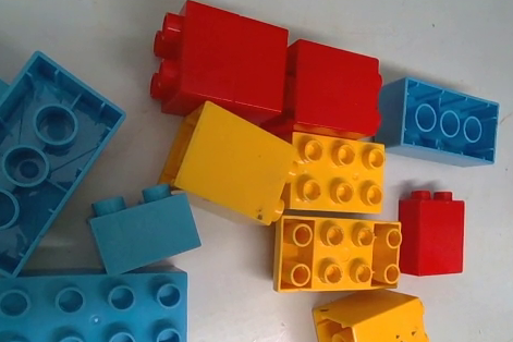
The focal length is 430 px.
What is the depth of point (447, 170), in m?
0.237
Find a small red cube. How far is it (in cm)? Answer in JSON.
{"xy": [431, 220], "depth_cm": 21.3}
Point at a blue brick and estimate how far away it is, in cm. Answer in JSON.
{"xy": [434, 122], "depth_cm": 20.2}
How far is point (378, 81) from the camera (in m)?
0.177
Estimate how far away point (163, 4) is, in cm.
16.8
